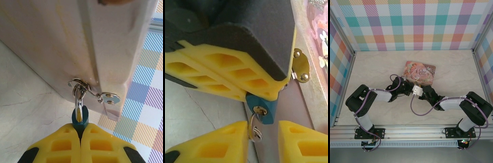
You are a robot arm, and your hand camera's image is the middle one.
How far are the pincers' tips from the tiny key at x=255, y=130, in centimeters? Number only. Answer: 0.6
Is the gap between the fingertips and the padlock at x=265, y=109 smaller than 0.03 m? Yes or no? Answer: Yes
